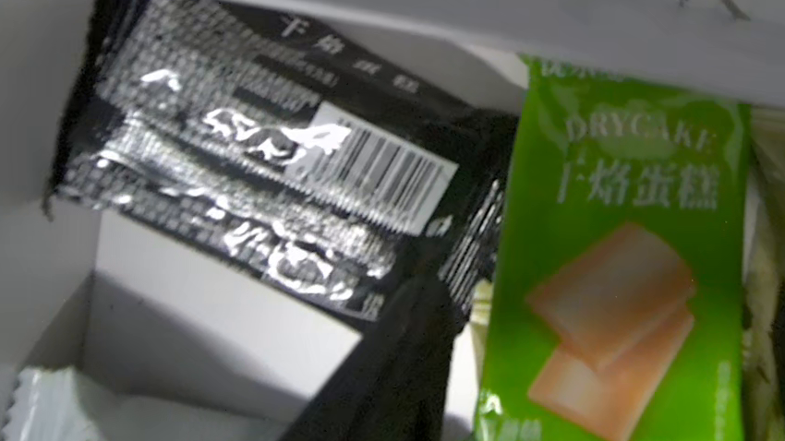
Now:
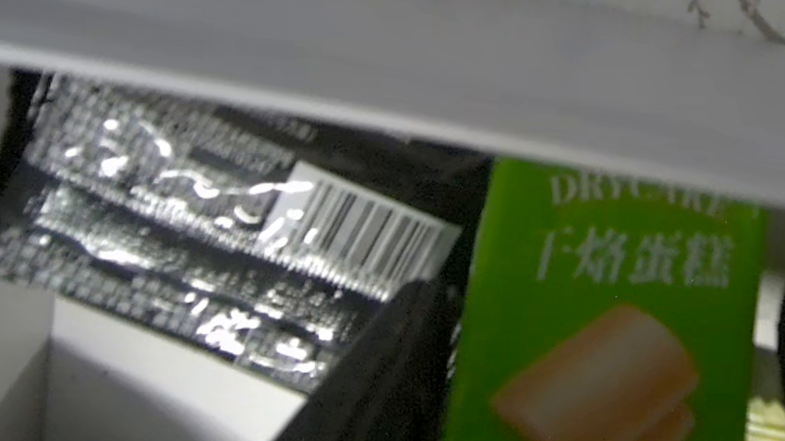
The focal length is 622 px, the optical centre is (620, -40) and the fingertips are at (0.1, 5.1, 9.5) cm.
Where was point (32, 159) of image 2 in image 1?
[103, 94]
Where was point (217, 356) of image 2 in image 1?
[247, 272]
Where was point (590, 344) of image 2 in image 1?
[604, 256]
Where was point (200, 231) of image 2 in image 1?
[239, 159]
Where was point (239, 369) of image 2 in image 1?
[264, 285]
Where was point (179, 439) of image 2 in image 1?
[205, 362]
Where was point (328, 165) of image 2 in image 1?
[347, 106]
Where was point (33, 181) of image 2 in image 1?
[103, 113]
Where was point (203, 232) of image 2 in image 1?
[241, 161]
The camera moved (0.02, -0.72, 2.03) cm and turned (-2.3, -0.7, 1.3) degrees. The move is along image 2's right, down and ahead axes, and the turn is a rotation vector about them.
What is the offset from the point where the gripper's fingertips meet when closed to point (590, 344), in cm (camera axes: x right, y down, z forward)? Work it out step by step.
In image 1: (604, 256)
Lens distortion: small
With the camera's turn undone = (604, 256) rotated by (2.3, 0.7, -1.3) degrees = (618, 226)
Disparity in y = 226 - 344 = -118 px
Pixels from centre = 226 - (-40) = 266 px
Depth = (focal length * move down - pixels from centre * move ahead) / disparity = (622 * (-0.72) - 266 * 2.03) / (-118) = (-447.84 - 539.98) / (-118) = -987.82 / (-118) = 8.4 cm
Right of the camera: about -0.4 cm
Down from the camera: about 4.8 cm
Offset = (right, down, depth) - fingertips = (-0.4, 4.8, 8.4) - (0.1, 5.1, 9.5) = (-0.5, -0.3, -1.1) cm
If I closed now, would that point be between the fingertips? yes
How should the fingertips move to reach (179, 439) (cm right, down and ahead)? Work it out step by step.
In image 1: (205, 362)
Lens distortion: small
With the camera's turn undone = (205, 362) rotated by (2.3, 0.7, -1.3) degrees = (235, 333)
Disparity in y = 333 - 439 = -106 px
Pixels from centre = 333 - (-40) = 373 px
Depth = (focal length * move down - pixels from centre * move ahead) / disparity = (622 * (-0.72) - 373 * 2.03) / (-106) = (-447.84 - 757.19) / (-106) = -1205.03 / (-106) = 11.4 cm
Right of the camera: about -8.1 cm
Down from the camera: about 8.3 cm
Offset = (right, down, depth) - fingertips = (-8.1, 8.3, 11.4) - (0.1, 5.1, 9.5) = (-8.2, 3.2, 1.9) cm
If I closed now, would that point be between the fingertips? no
